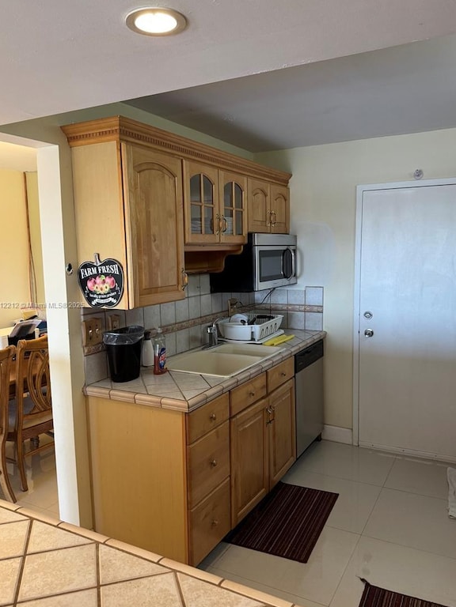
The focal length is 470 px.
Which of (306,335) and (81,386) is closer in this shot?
(81,386)

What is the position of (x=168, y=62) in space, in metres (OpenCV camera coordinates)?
(-0.15, -0.61, 1.19)

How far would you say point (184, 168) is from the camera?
2.51 m

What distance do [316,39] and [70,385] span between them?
1874 millimetres

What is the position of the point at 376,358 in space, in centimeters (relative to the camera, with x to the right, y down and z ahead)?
(115, 43, 363)

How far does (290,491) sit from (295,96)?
240 centimetres

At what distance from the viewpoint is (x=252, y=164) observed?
319 cm

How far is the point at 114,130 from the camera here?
6.83 feet

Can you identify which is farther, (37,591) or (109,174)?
(109,174)

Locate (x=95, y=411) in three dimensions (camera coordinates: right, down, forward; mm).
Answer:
(-667, 544, 2374)

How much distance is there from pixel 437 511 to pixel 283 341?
1.42 meters

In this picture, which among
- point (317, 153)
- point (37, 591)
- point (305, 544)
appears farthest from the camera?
point (317, 153)

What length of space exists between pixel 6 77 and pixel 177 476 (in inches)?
66.2

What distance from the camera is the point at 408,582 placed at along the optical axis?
223 cm

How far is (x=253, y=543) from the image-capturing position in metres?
2.55

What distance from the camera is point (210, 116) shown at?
285 centimetres

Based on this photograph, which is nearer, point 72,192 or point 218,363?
point 72,192

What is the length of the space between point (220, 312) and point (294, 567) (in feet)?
5.90

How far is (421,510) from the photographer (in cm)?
283

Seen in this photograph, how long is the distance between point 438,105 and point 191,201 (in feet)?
5.09

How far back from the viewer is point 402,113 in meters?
2.88

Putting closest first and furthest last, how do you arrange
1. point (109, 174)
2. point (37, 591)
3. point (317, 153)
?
point (37, 591) → point (109, 174) → point (317, 153)

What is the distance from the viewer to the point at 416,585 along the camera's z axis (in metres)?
2.22
